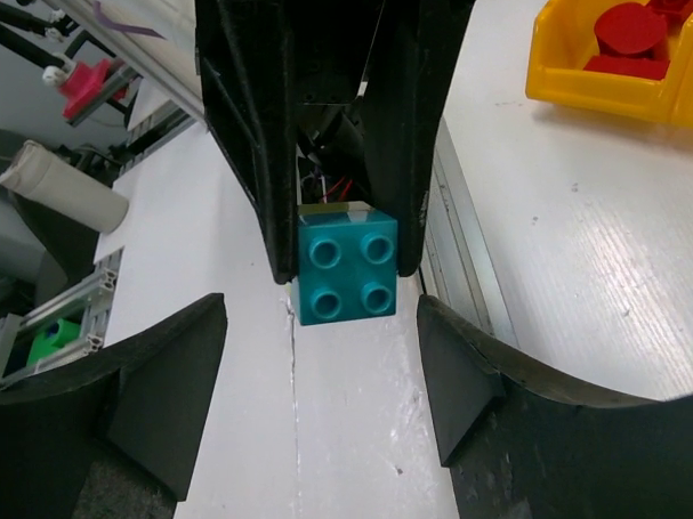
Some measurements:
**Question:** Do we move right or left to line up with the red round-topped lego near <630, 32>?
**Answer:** Pretty sure it's right.

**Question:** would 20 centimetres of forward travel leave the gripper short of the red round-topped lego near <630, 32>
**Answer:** Yes.

